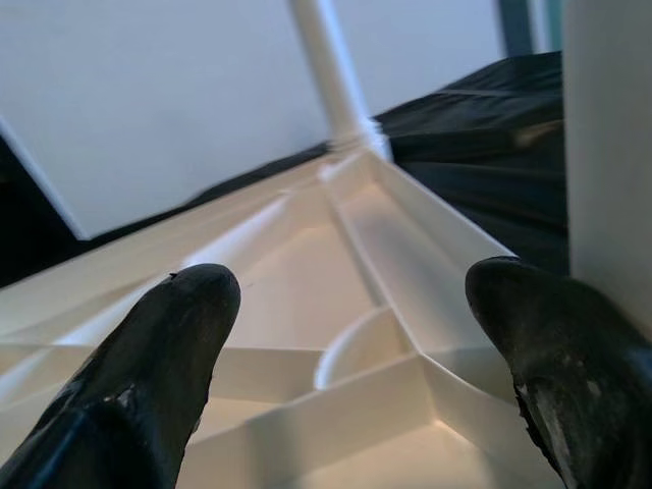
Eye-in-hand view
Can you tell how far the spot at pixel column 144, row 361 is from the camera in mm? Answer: 62 mm
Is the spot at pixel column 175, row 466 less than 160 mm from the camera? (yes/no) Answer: Yes
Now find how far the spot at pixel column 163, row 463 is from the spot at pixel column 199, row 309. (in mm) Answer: 26 mm
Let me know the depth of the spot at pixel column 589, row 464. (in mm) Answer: 62 mm
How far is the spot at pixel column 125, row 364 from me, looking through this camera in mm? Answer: 62 mm
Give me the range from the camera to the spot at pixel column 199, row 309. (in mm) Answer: 79 mm
